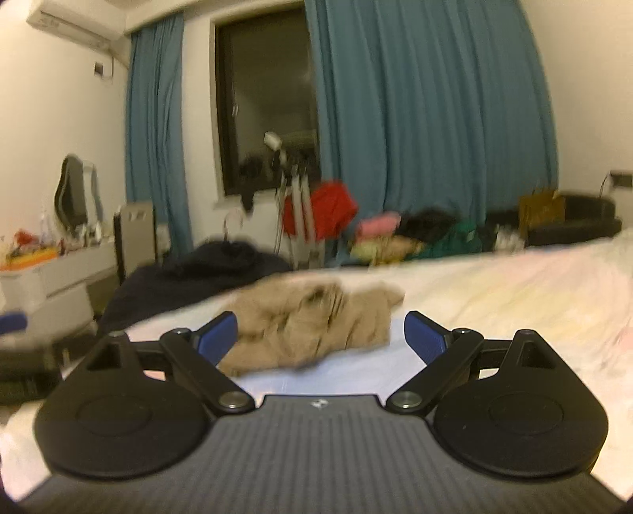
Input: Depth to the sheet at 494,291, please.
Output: 52.9 cm
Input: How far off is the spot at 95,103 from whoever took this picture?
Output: 136.0 cm
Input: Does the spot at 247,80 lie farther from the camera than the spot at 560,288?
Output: Yep
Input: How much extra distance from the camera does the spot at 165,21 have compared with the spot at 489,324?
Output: 107.1 cm
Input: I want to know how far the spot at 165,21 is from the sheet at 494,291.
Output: 256.4 cm
